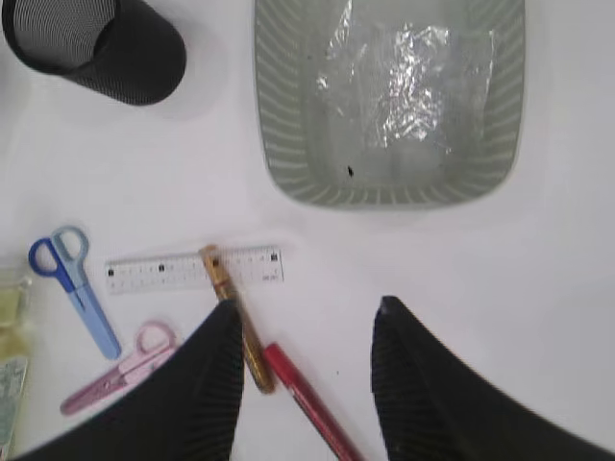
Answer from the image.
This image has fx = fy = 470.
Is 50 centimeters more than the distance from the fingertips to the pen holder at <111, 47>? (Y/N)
Y
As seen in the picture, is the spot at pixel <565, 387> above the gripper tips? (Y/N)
N
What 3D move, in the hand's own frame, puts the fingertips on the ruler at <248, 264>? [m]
left: 0.040 meters / down: 0.114 meters / forward: 0.217 meters
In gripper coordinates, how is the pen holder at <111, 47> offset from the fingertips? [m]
left: 0.116 meters / up: 0.044 meters / forward: 0.215 meters
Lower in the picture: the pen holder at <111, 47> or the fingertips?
the fingertips
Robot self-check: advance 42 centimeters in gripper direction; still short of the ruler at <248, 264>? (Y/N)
N
